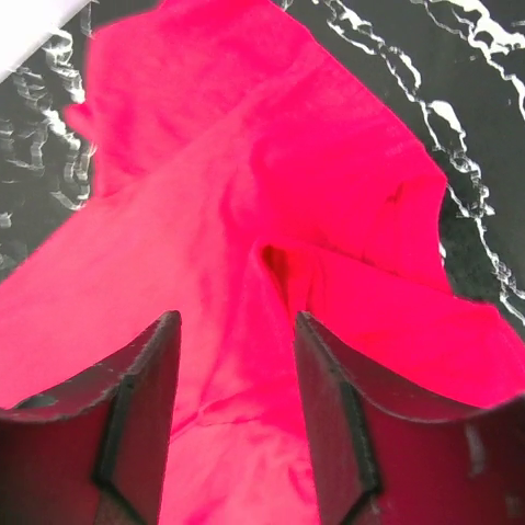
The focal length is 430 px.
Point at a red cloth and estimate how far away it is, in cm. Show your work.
Pixel: (263, 193)
Edges: (166, 475), (383, 107)
Size in pixels = sqrt((383 - 166)**2 + (475 - 107)**2) = 427 px
Actual size ~ 31.5 cm
Distance from the camera = focal length * actual size / size in pixels = 430 * 31.5 / 427 = 31.7 cm
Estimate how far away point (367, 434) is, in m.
0.066
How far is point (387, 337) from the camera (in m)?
0.273
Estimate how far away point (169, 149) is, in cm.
34.7
